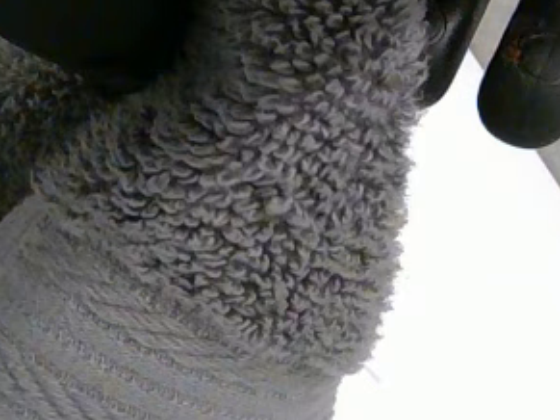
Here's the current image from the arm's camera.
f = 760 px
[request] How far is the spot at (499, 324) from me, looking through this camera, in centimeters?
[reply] Somewhere near 44.6 cm.
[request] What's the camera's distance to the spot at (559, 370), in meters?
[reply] The depth is 0.483 m.
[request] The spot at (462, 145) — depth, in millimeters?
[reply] 530 mm.
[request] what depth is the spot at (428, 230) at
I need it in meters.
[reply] Somewhere near 0.432 m.
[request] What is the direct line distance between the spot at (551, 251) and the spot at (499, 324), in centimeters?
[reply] I'd say 15.3 cm.
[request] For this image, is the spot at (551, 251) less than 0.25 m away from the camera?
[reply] no
